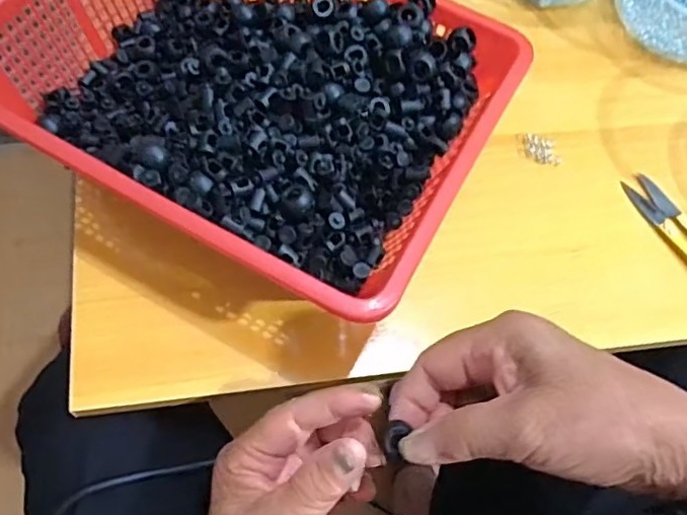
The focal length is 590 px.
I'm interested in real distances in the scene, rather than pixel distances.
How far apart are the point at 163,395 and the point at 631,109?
0.400 m

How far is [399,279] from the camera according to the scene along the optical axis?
0.296 metres

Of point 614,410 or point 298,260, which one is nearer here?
point 614,410

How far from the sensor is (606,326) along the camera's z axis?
1.312ft

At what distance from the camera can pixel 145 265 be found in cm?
36.1

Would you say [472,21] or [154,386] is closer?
[154,386]

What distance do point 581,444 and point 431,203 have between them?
140 millimetres

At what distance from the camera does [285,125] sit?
13.22 inches

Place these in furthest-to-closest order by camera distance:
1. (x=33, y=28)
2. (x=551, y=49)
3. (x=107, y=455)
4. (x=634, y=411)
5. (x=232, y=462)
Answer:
(x=551, y=49) → (x=33, y=28) → (x=107, y=455) → (x=232, y=462) → (x=634, y=411)

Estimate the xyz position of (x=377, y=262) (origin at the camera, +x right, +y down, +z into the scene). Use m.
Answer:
(0.017, 0.003, 0.327)

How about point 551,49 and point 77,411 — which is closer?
point 77,411

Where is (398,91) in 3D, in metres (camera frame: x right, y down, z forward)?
(0.033, -0.104, 0.377)

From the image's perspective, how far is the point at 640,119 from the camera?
0.467 m

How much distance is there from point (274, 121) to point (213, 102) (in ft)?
0.125

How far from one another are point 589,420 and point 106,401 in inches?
9.63

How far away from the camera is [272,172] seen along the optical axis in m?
0.319

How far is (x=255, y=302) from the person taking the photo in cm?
35.9

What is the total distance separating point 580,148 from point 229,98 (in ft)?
0.858

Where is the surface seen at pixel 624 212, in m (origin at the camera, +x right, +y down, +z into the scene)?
(0.192, -0.030, 0.424)

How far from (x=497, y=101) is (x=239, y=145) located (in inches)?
5.91

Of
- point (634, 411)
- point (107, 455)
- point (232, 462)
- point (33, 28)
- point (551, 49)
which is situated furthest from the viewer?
point (551, 49)

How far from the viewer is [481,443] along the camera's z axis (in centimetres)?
25.3

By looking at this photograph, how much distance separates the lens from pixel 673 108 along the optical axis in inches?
18.70
